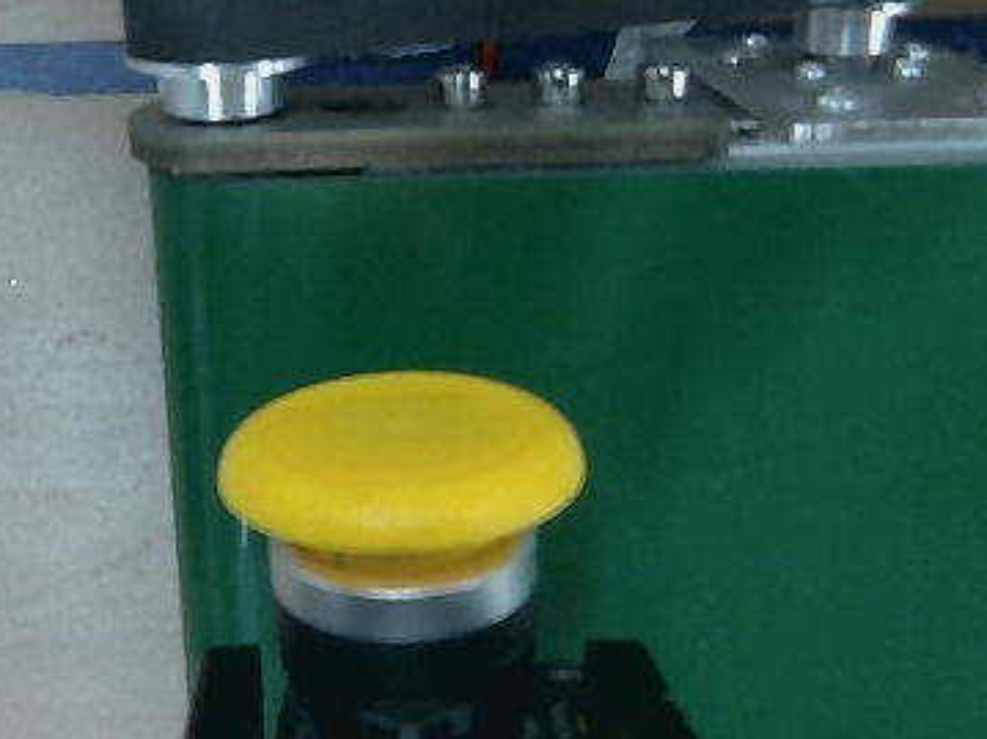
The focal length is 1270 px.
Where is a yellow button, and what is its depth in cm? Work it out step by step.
Position in the image: (378, 462)
Edge pixels: (221, 462), (584, 462)
Size in pixels = 584 − 221 = 363 px
Actual size ≈ 4.0 cm
Depth = focal length × actual size ÷ size in pixels = 1270 × 4.0 ÷ 363 = 14.0 cm
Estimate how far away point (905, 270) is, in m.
0.18
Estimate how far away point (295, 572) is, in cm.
13.7
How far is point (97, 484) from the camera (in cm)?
27.1
